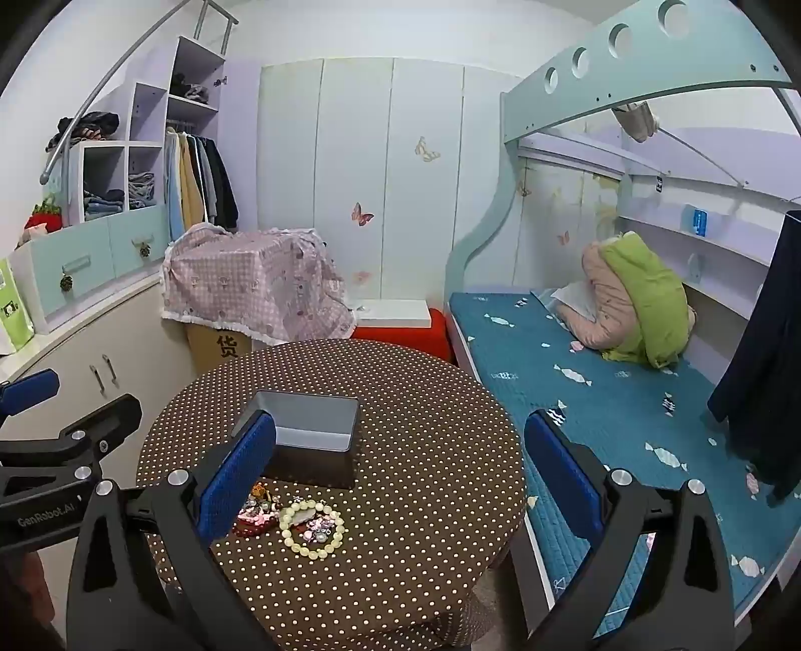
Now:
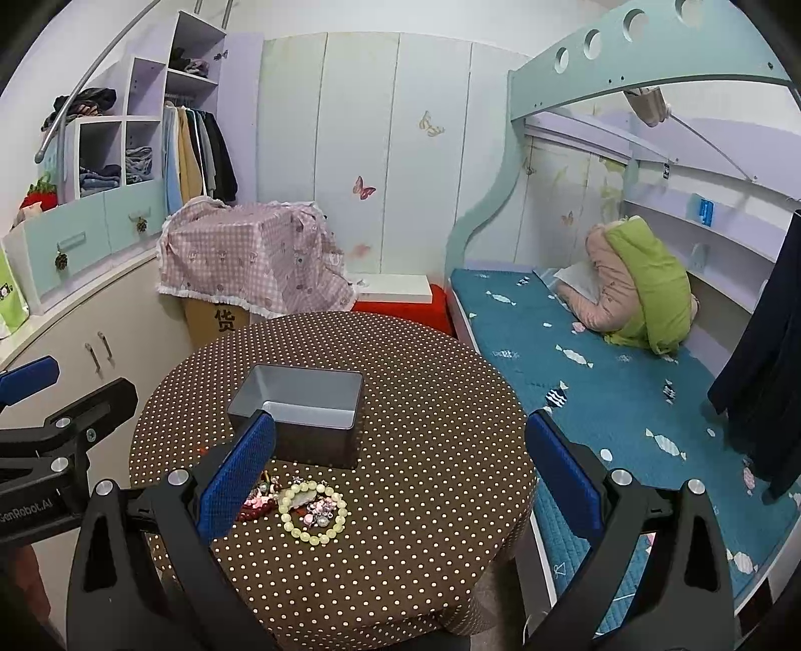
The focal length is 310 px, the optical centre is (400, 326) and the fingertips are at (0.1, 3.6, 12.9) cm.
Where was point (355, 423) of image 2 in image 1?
[351, 446]
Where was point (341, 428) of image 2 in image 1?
[338, 451]
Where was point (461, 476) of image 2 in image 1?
[453, 495]
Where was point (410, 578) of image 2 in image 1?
[404, 588]
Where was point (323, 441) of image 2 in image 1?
[321, 463]
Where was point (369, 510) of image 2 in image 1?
[365, 527]
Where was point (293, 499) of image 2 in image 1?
[293, 517]
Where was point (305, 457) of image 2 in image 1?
[305, 478]
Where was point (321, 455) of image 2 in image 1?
[320, 476]
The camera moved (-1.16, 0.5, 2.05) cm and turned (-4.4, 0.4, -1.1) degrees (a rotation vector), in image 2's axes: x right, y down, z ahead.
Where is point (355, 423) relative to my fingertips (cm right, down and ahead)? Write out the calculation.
Same point in image 1: (351, 446)
Lens distortion: small
Without the rotation = (351, 446) rotated by (4.4, -0.4, 1.1) degrees = (348, 419)
Disparity in x = 348 − 355 = -7 px, too small to triangulate
Estimated depth ≈ 29.7 cm
Right of the camera ≈ -4.5 cm
Down from the camera ≈ 9.7 cm
From the fingertips = (right, down, depth) − fingertips = (-4.5, 9.7, 29.7) − (0.1, 3.6, 12.9) = (-4.6, 6.1, 16.8) cm
Would closing now pinch that exact spot? no
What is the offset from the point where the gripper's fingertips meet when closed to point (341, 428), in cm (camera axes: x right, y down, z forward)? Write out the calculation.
Same point in image 1: (338, 451)
Lens distortion: small
Without the rotation = (338, 451) rotated by (4.4, -0.4, 1.1) degrees = (335, 423)
Disparity in x = 335 − 341 = -6 px, too small to triangulate
Estimated depth ≈ 28.5 cm
Right of the camera ≈ -5.7 cm
Down from the camera ≈ 9.9 cm
From the fingertips = (right, down, depth) − fingertips = (-5.7, 9.9, 28.5) − (0.1, 3.6, 12.9) = (-5.8, 6.3, 15.6) cm
Would closing now pinch that exact spot? no
